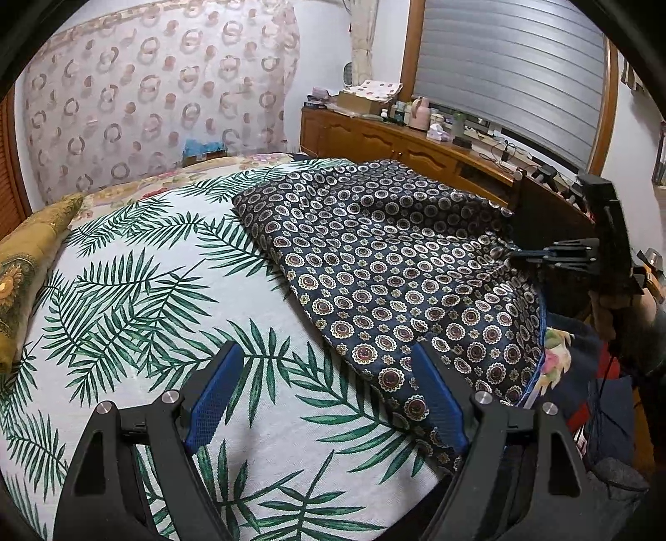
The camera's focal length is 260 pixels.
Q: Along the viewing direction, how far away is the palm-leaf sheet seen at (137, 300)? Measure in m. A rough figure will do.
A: About 0.19 m.
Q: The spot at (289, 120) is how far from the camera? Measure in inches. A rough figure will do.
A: About 76 in.
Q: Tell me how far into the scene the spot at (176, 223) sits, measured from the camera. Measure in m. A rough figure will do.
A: About 0.28 m.
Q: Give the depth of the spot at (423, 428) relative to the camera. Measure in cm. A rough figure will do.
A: About 13 cm.
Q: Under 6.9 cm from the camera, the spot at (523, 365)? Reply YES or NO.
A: NO.
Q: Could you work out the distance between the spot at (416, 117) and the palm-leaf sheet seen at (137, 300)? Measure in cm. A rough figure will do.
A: About 179 cm.
